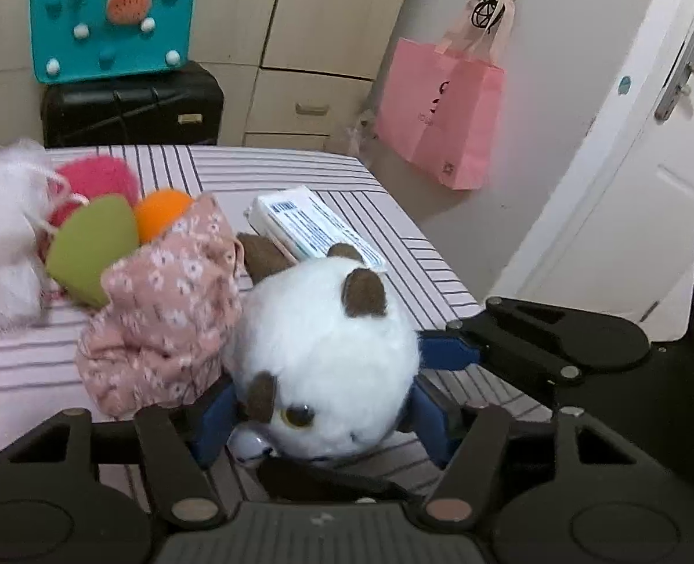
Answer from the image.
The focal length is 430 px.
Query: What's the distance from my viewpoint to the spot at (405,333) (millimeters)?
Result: 144
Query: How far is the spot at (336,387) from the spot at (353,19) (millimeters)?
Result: 1085
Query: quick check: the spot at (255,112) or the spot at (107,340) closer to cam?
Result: spot at (107,340)
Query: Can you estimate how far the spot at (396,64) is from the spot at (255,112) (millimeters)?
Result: 380
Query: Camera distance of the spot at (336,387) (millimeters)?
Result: 126
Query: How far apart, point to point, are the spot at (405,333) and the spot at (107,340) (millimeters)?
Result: 109
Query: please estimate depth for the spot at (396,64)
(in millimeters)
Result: 910
